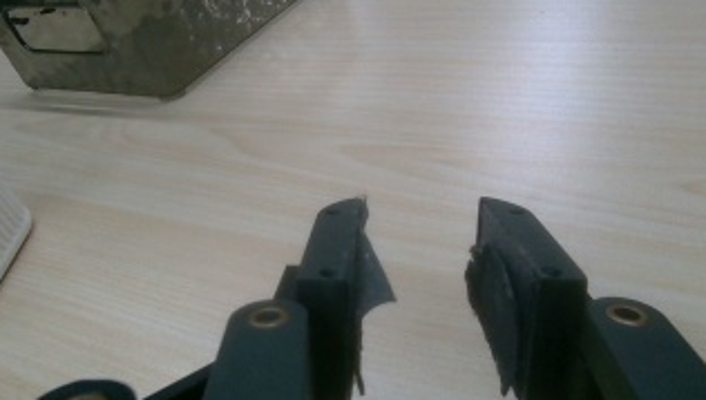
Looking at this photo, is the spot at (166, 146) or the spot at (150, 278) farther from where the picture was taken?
The spot at (166, 146).

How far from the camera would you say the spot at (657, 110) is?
8.6 inches.

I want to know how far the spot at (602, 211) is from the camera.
7.0 inches.

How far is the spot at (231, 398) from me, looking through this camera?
2.2 inches.

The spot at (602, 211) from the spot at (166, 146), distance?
8.7 inches.

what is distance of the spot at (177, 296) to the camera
7.3 inches.

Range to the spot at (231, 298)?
7.1 inches.

